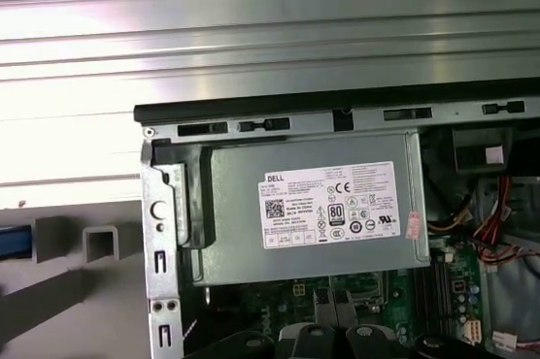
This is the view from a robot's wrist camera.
Is a rightward sweep from the image centre the one that risks meeting the disk? -> no
If you flipped this picture across its vertical axis, on which side of the grey slotted fixture would the power supply be: right or left? -> left
Of the disk or the power supply, which one would someone be wrong to call the one on the right in this photo? -> the disk
If the grey slotted fixture must leave the photo by the nearest side, which way does it travel, left or right? -> left
If a lamp at the camera lit two equally pale objects, which would get less light, the grey slotted fixture or the power supply? -> the grey slotted fixture
